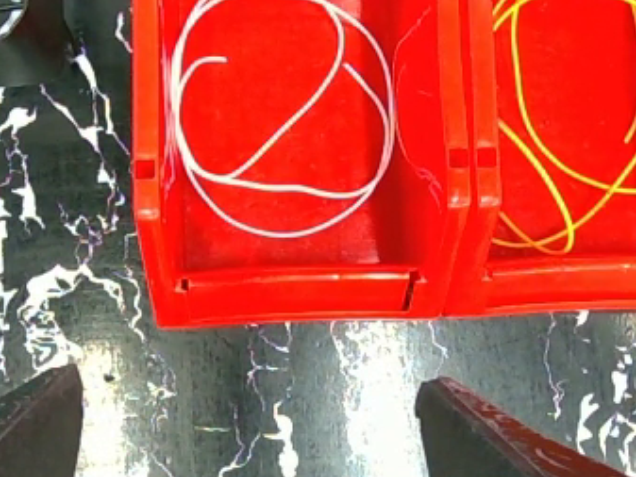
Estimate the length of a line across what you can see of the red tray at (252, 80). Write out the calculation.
Real span ≈ 11.7 cm
Opposite edges: (134, 82), (460, 79)
Span in the image = sqrt((460 - 134)^2 + (82 - 79)^2) = 326 px
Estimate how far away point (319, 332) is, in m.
0.338
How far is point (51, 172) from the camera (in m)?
0.338
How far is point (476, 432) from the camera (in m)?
0.117
